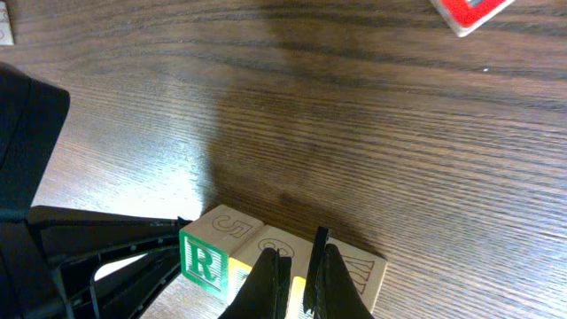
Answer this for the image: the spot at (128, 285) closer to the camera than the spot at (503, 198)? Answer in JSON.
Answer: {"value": false}
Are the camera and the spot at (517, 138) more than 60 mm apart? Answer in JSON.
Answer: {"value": true}
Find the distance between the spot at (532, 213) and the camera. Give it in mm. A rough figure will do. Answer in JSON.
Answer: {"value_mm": 92}
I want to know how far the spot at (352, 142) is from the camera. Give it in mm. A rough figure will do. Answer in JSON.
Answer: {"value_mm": 115}
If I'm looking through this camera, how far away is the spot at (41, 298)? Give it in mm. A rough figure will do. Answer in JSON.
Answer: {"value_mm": 84}
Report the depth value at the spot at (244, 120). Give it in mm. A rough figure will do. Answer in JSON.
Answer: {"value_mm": 138}
